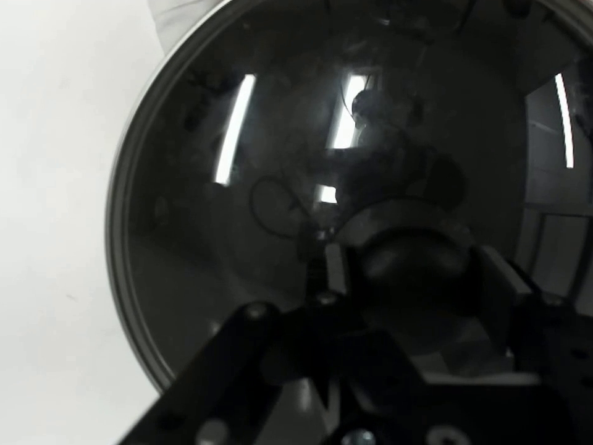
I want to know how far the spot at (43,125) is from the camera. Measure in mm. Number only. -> 325
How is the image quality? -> Slightly soft, with muted colours and bright reflections
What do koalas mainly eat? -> Eucalyptus leaves
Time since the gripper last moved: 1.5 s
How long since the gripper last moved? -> 1.5 s
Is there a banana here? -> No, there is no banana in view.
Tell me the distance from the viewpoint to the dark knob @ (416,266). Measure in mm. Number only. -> 149
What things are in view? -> A dark round lid with a knob, a black gripper, a white surface
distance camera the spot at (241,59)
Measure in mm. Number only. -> 201
